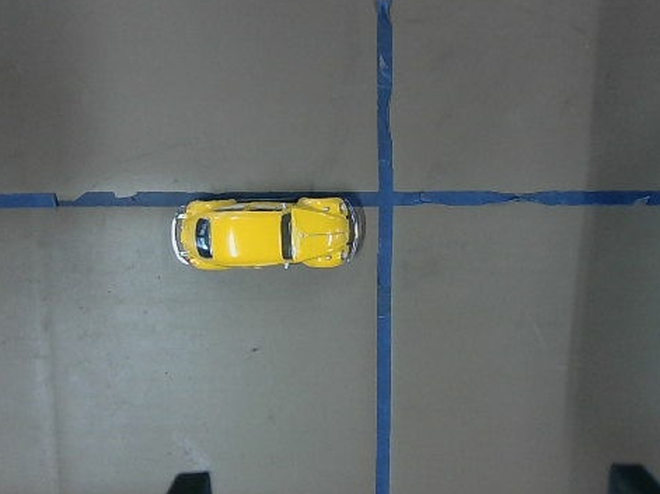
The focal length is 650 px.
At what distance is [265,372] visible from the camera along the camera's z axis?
475mm

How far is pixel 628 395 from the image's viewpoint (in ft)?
1.515

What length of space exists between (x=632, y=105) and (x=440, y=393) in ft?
0.788

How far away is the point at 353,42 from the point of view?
17.20 inches

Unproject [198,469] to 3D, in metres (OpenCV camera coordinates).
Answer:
(-0.098, 0.166, 0.489)

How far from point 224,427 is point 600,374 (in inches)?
10.84

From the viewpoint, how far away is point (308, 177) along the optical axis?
1.485ft

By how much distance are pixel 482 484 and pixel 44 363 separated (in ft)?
1.095

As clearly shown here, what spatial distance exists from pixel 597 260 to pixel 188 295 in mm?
290

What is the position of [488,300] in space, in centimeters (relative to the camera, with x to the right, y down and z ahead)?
(11.2, 3.8, 45.7)

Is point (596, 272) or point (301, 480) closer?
point (596, 272)

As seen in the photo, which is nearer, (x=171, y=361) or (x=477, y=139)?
(x=477, y=139)

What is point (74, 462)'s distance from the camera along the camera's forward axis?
493 millimetres

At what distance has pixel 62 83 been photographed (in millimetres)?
452

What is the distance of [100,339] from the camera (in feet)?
1.568

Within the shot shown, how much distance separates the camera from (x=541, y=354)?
0.461 meters

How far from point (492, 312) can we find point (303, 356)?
0.456 feet

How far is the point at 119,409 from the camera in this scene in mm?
485

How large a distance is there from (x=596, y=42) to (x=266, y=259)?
0.262 m

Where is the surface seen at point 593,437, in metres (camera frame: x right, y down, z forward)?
(0.192, 0.139, 0.468)
